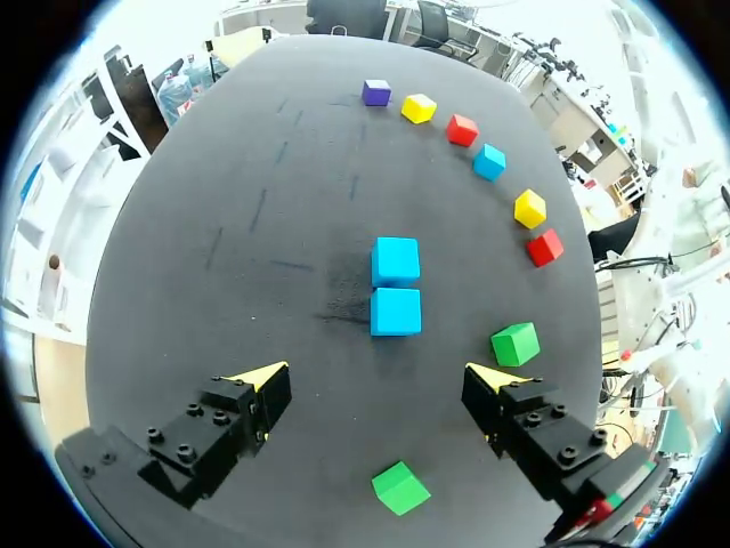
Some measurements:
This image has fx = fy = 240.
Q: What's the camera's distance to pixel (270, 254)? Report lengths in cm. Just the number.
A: 18.5
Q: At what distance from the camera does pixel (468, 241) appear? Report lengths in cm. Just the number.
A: 22.3
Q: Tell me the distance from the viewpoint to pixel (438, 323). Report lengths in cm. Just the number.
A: 19.3
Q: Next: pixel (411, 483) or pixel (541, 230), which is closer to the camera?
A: pixel (411, 483)
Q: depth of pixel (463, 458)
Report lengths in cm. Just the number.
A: 15.9
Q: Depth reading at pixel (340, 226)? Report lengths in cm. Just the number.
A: 20.3
